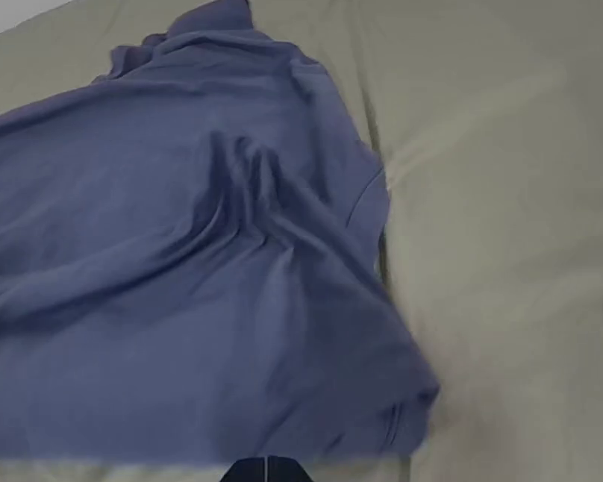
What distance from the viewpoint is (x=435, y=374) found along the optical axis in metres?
0.178

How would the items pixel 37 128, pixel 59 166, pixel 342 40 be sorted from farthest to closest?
pixel 342 40 → pixel 37 128 → pixel 59 166

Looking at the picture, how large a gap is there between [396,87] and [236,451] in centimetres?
27.7

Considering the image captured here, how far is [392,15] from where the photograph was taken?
40.5cm

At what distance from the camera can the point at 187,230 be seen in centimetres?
23.0

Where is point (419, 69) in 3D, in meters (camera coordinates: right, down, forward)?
(0.100, -0.144, 0.331)

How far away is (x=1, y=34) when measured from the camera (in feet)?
2.351

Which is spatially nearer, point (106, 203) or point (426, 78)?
point (106, 203)

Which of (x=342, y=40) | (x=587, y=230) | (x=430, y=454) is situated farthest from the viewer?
(x=342, y=40)

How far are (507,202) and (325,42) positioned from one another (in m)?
0.235

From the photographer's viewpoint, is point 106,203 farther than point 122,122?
No

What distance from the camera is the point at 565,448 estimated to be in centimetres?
15.0

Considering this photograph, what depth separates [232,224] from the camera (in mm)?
240

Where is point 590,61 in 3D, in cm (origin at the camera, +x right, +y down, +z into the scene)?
(28.1, -17.9, 33.1)

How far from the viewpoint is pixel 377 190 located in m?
0.248

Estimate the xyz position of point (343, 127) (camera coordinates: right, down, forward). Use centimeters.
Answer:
(2.9, -7.8, 28.6)

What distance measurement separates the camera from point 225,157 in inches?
10.53

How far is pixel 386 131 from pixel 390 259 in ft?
0.348

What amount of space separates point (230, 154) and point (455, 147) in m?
0.148

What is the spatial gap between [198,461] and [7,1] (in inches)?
45.10

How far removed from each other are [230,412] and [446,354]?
4.04 inches

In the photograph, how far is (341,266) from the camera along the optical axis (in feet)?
0.706

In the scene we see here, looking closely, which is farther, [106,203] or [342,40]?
[342,40]
